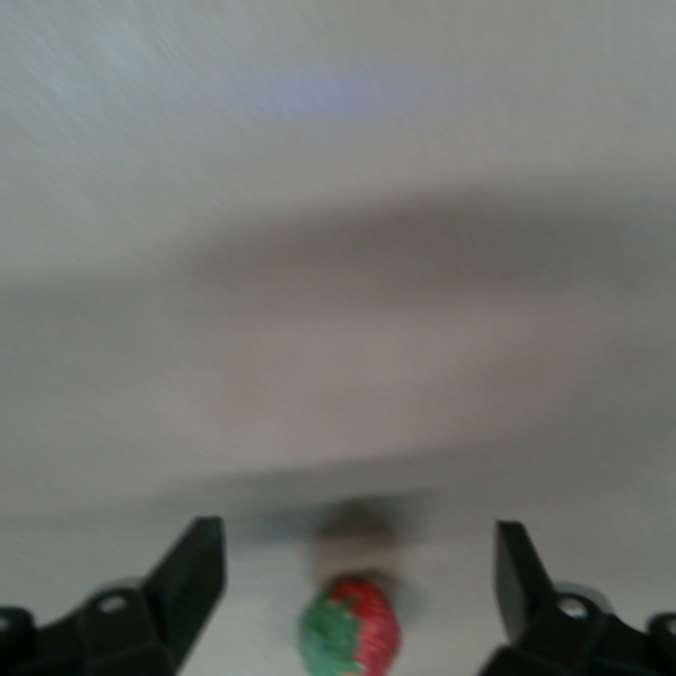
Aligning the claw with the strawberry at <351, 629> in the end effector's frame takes 0.004 m left and 0.029 m down.
